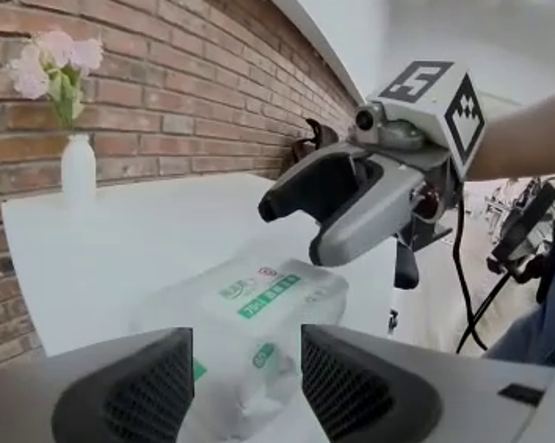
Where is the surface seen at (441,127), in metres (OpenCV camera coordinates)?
(0.112, -0.061, 0.138)

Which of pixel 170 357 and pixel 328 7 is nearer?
pixel 170 357

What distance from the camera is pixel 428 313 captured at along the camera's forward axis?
50.29 inches

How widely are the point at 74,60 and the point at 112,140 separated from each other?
0.245 meters

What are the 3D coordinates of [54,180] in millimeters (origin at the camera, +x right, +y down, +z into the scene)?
(-458, -80, 357)

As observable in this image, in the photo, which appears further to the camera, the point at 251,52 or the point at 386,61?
the point at 386,61

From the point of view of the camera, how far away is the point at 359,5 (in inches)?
47.67

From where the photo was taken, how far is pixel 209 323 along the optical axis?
0.469ft

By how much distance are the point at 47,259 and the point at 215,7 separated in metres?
0.784

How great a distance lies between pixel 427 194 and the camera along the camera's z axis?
17.0 centimetres

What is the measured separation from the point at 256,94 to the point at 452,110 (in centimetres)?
87.1

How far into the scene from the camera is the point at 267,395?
115 millimetres

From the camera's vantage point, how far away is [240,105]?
0.808 metres

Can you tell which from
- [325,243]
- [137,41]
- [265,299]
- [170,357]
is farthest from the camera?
[137,41]

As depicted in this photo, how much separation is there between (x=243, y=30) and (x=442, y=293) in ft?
6.385

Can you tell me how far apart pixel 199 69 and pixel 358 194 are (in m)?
0.677

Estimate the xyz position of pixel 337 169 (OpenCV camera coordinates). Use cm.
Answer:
(5.7, -4.8, 21.7)

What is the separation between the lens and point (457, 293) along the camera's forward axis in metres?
1.546

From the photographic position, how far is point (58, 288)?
0.575 ft

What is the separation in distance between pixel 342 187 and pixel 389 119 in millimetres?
75

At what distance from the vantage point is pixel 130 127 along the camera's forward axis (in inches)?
18.87

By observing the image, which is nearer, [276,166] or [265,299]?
[265,299]

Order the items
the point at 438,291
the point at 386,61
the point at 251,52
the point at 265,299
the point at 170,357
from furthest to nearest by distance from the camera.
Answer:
1. the point at 386,61
2. the point at 438,291
3. the point at 251,52
4. the point at 265,299
5. the point at 170,357
